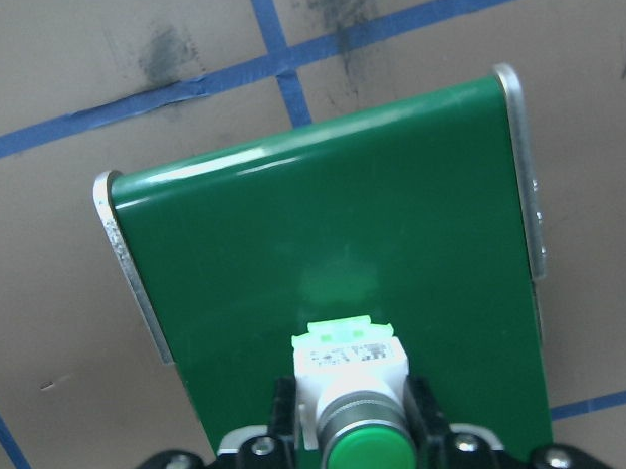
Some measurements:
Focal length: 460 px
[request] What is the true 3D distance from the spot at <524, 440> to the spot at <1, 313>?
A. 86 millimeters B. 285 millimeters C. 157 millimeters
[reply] B
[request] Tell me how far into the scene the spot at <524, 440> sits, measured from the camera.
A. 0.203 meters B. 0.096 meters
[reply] A
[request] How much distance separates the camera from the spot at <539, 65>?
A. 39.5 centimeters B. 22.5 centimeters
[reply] B
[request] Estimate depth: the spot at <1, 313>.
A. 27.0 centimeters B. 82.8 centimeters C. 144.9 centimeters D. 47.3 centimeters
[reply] A
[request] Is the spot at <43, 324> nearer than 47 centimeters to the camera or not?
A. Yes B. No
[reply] A
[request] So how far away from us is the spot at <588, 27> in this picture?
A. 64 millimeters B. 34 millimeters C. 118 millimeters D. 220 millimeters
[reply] D
